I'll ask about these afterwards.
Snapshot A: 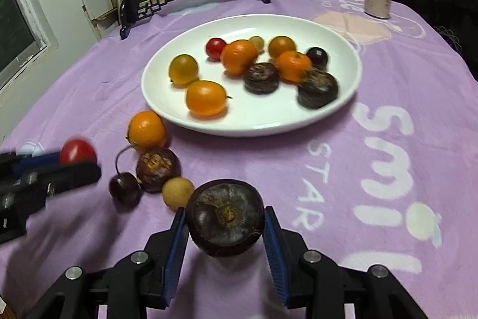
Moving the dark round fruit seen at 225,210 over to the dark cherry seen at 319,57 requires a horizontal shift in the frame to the right.
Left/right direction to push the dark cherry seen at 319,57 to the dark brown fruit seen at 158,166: left.
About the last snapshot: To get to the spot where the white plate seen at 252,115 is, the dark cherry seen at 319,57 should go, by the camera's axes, 79 mm left, 72 mm down and 10 mm back.
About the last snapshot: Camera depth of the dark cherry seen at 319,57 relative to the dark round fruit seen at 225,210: farther.
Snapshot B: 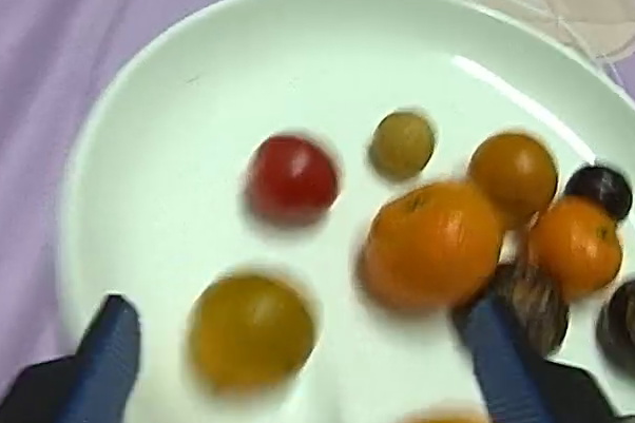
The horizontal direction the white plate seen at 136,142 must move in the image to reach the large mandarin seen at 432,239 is right.
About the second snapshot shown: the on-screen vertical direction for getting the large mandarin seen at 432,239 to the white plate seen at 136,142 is up
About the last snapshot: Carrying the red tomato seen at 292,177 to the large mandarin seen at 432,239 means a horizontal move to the right in the frame.
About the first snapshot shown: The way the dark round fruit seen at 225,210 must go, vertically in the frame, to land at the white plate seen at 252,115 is up.
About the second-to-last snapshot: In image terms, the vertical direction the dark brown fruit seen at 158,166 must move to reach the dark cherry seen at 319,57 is up.
